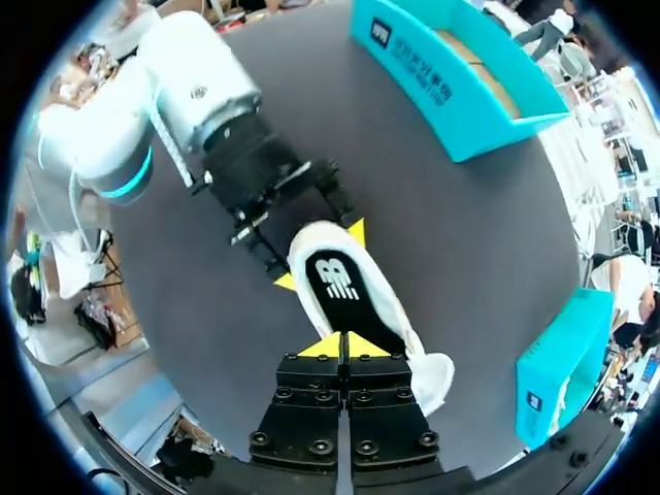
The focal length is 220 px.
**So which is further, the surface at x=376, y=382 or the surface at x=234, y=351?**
The surface at x=234, y=351

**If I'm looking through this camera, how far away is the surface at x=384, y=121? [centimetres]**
28.7 centimeters

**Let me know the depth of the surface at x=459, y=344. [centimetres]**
29.7 centimeters

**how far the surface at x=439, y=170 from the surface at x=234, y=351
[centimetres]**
41.7 centimeters

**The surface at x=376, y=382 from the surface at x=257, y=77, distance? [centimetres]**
45.5 centimeters

